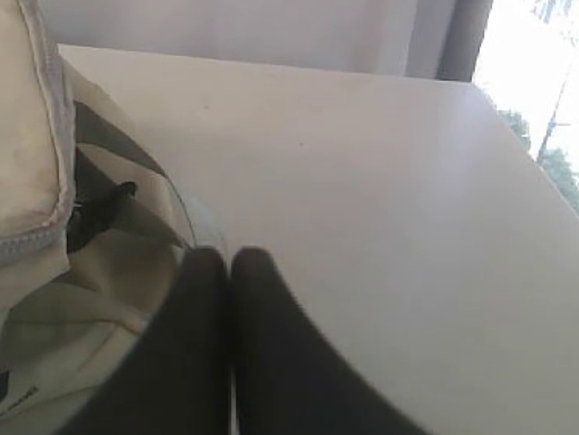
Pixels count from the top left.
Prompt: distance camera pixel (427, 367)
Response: 421 mm.

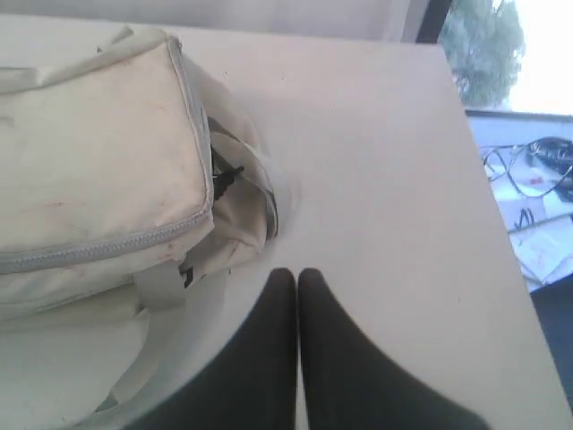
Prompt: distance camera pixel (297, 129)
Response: 597 mm.

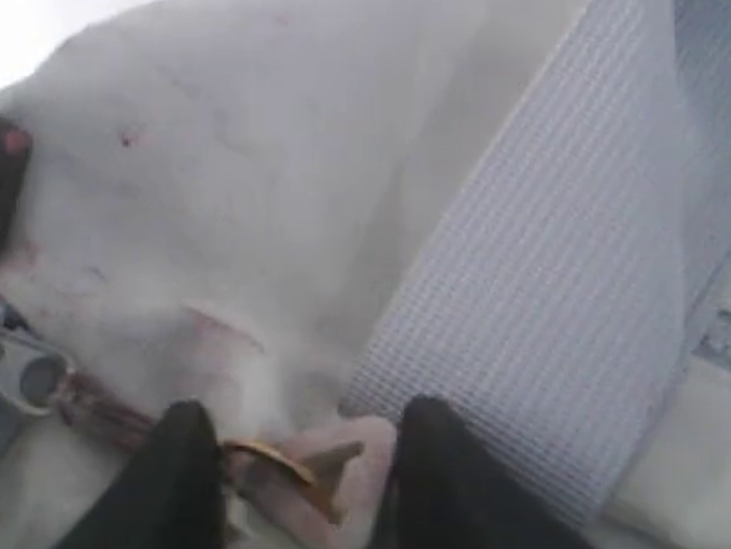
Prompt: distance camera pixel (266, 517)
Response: 114 mm.

